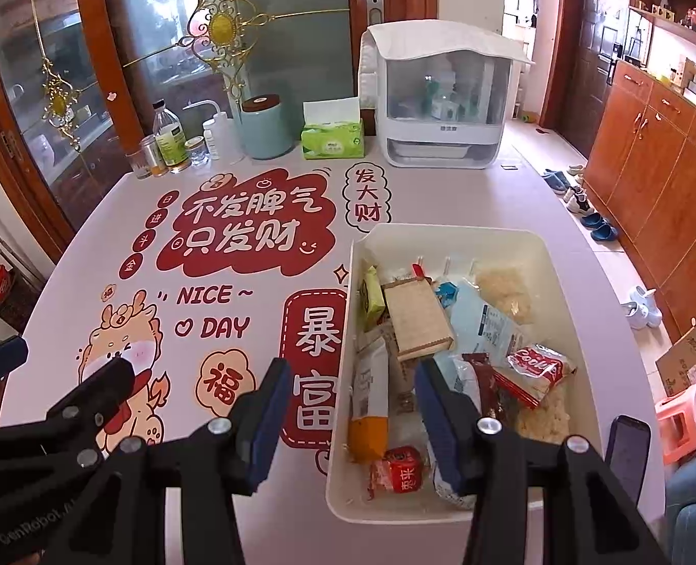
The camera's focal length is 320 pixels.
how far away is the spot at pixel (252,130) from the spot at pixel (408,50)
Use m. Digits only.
0.377
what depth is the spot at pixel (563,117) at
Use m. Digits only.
2.253
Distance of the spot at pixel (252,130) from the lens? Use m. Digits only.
0.613
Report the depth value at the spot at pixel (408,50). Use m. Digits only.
0.400
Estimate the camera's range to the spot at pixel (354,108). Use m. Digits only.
0.604
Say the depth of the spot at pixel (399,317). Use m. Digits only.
0.324
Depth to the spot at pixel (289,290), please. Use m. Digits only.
0.426
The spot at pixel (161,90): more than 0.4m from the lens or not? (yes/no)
Yes.
